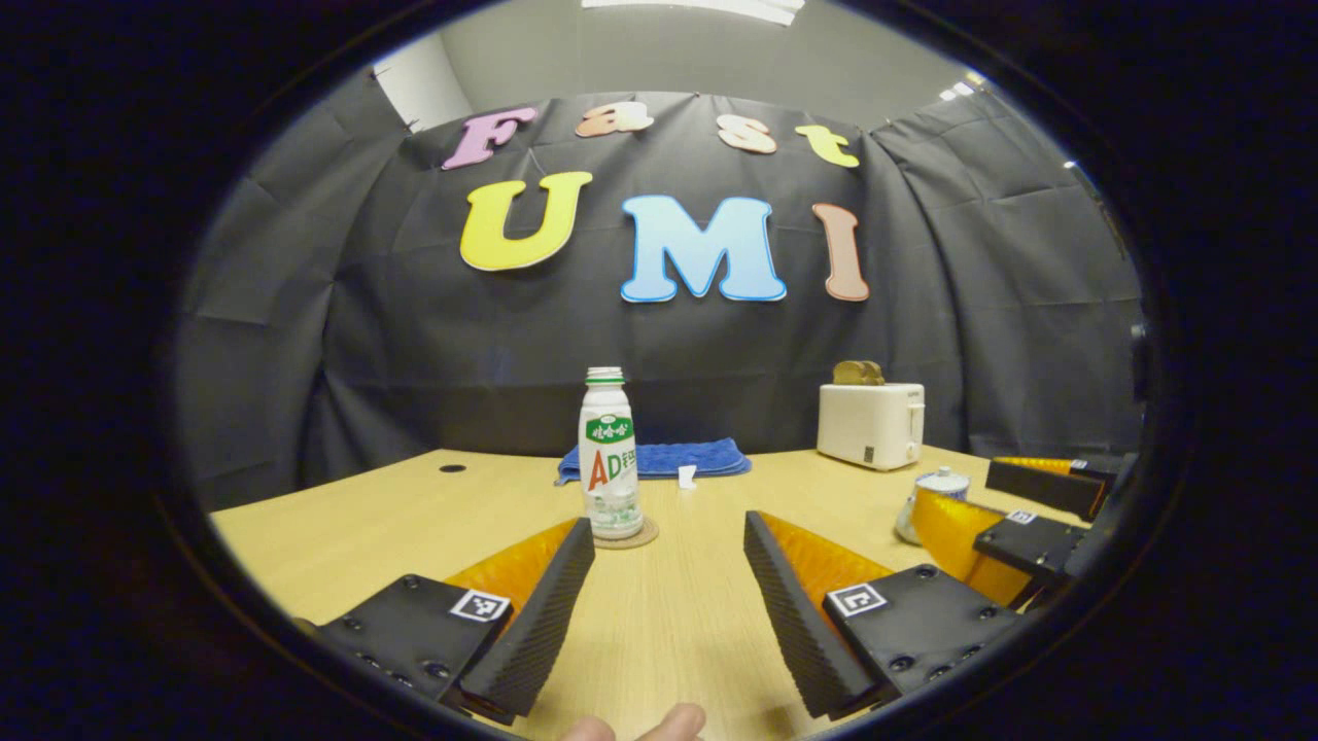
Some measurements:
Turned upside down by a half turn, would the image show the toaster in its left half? yes
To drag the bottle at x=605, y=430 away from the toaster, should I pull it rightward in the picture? no
